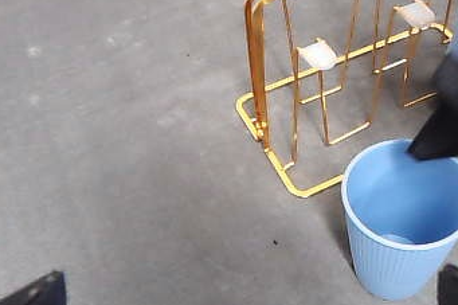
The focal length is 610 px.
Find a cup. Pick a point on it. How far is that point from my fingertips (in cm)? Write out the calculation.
Where the fingertips would meet: pixel (252, 287), depth ≈ 13.3 cm
Cup: pixel (407, 218), depth ≈ 46.4 cm
Forward = object depth − fingertip depth = 46.4 − 13.3 = 33.1 cm
Right of the fingertips ≈ 11.8 cm
Down from the fingertips ≈ 1.4 cm
Total distance = √(forward² + right² + down²) = √(33.1² + 11.8² + 1.4²) = 35.2 cm
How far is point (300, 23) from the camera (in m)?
0.647
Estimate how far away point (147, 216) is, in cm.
52.0
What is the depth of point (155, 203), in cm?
52.8
